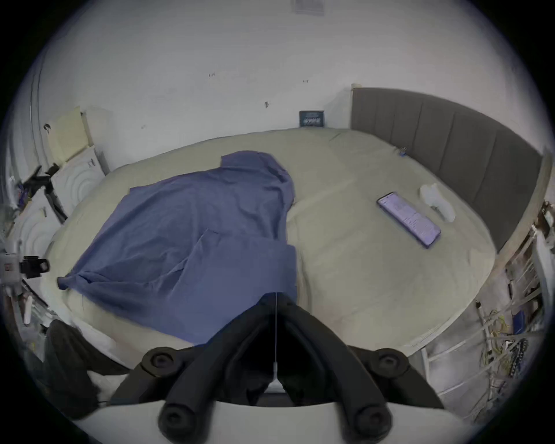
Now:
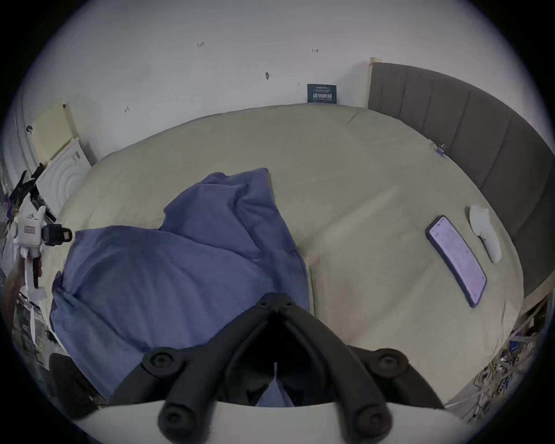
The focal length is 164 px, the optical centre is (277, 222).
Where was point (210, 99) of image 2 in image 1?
[218, 124]
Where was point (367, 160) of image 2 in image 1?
[337, 164]
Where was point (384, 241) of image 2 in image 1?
[342, 205]
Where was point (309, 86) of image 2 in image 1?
[300, 113]
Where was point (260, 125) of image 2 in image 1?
[261, 145]
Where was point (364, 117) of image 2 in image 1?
[345, 136]
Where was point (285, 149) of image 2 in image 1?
[279, 161]
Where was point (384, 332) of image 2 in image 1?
[343, 249]
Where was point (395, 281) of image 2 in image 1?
[349, 224]
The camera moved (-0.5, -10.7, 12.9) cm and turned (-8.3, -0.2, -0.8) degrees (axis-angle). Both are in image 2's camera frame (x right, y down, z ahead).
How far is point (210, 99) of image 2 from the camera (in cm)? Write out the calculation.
In image 1: (218, 124)
Lens distortion: too large to triangulate
Depth: about 72.9 cm
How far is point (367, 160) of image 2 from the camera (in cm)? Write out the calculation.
In image 1: (337, 164)
Lens distortion: too large to triangulate
Depth: about 30.3 cm
